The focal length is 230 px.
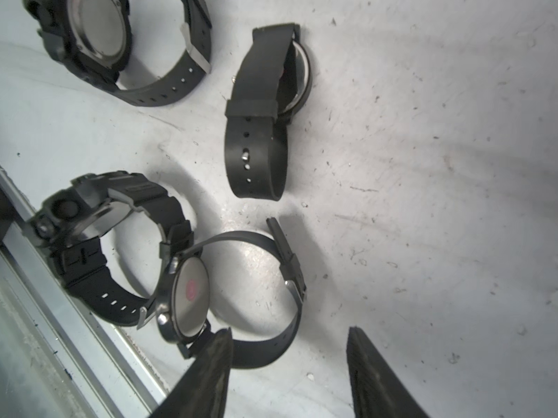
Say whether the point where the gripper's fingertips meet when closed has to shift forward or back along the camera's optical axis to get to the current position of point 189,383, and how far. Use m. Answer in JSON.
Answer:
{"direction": "back", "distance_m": 0.027}

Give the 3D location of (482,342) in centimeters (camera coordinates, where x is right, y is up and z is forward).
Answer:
(9.1, -5.5, 10.1)

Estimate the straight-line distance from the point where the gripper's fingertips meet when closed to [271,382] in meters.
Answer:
0.05

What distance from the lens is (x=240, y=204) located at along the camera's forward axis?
0.441 feet

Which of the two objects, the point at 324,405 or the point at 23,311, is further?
the point at 23,311

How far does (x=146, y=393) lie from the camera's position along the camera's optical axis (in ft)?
0.52

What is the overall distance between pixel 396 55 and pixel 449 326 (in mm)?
120

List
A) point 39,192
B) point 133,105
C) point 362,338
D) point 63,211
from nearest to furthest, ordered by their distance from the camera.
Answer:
point 362,338 → point 63,211 → point 133,105 → point 39,192

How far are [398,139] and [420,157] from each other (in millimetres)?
13

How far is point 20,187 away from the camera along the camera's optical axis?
190mm

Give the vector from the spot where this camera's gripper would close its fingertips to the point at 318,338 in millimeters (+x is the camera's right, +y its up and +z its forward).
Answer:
(16, -13, 27)

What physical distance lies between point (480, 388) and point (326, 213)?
9.9 cm

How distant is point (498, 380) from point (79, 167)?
0.871 feet

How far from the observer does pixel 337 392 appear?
0.12m

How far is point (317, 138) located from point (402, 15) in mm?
65

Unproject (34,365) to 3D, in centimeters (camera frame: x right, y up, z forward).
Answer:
(-18.3, -10.9, 18.4)

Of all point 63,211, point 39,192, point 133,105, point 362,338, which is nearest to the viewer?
point 362,338

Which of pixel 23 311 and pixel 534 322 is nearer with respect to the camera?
pixel 534 322

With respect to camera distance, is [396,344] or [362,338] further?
[396,344]

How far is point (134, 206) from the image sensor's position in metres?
0.11

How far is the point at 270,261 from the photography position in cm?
12.9

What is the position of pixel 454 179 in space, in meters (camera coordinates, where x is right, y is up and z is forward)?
(0.080, 0.012, 0.103)

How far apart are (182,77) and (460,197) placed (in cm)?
14.9

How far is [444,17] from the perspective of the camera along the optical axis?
0.337 ft

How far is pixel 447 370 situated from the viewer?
0.10m

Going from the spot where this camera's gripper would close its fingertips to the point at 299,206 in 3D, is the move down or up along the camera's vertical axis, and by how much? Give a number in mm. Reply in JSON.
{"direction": "up", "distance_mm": 52}

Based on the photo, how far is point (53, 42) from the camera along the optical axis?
0.12 m
